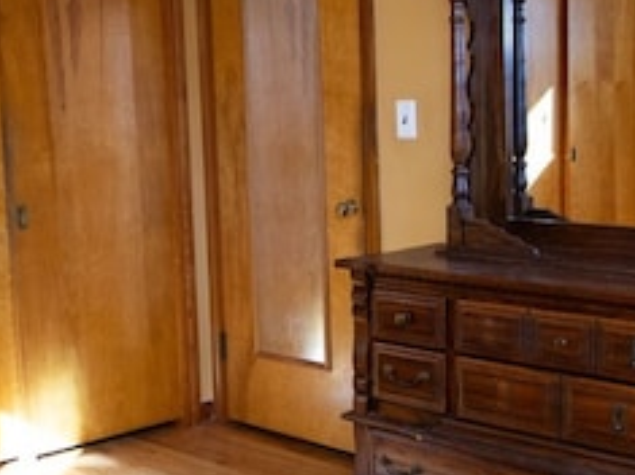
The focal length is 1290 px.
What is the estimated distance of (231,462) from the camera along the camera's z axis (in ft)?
14.8

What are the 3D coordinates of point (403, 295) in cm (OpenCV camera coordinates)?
(23, 16, 360)

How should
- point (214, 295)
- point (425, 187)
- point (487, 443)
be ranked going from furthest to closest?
point (214, 295)
point (425, 187)
point (487, 443)

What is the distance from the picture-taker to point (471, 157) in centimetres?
379

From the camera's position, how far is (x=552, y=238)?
3.63 metres

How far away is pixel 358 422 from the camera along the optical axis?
3748 mm

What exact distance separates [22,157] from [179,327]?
3.08 feet

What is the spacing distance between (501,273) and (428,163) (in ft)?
2.57

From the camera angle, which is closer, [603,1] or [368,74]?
[603,1]

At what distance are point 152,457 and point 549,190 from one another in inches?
69.9

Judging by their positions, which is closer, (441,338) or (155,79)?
(441,338)

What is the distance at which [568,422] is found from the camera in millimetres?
3284

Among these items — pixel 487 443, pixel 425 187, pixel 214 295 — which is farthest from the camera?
pixel 214 295

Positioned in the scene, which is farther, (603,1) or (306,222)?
(306,222)

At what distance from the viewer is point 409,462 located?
364cm

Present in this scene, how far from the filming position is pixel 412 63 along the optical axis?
13.5ft

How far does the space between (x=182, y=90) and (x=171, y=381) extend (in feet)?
3.65

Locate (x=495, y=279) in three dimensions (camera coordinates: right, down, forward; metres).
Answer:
(0.45, 0.11, 3.37)

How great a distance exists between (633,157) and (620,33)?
13.3 inches

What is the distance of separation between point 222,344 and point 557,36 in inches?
74.0

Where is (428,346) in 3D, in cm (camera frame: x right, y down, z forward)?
(30, 30, 356)

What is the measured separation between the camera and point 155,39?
475 cm

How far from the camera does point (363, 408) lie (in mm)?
3765
